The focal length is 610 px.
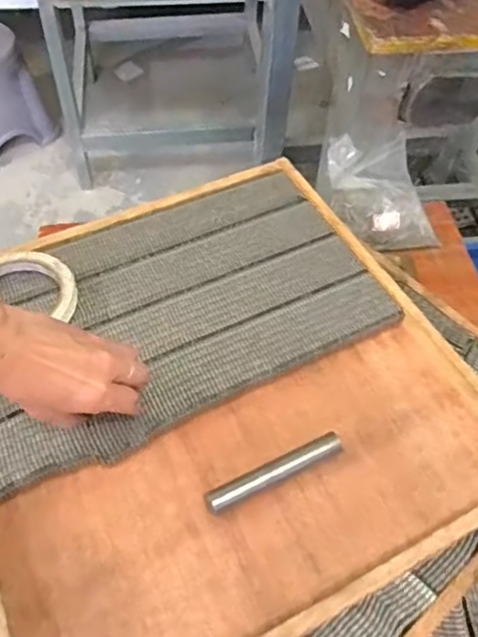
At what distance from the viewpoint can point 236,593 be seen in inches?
17.00

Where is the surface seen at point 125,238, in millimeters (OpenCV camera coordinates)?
(-111, -80, 591)

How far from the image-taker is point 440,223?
0.74 meters

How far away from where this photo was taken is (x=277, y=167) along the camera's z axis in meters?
0.65

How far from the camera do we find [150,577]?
0.43 m

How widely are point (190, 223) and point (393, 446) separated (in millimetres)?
281

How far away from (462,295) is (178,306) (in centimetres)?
33.3

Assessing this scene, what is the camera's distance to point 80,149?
140.2 centimetres

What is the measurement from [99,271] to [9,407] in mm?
147

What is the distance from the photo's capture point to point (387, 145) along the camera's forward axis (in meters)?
0.66

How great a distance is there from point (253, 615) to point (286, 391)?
6.75 inches

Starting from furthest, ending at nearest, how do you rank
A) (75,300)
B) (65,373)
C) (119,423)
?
(75,300)
(119,423)
(65,373)

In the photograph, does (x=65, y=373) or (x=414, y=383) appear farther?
(x=414, y=383)

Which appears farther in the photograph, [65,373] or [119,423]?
[119,423]

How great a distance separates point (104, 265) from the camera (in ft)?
1.87

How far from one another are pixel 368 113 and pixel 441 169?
94.9cm

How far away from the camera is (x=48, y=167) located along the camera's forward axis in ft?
5.06

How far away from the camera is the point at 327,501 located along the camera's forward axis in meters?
0.47

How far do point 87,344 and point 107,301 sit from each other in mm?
134

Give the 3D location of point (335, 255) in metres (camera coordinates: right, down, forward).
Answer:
(0.092, -0.062, 0.584)

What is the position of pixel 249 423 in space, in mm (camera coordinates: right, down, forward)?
(8, 83, 502)

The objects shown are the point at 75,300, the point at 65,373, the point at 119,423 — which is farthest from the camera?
the point at 75,300
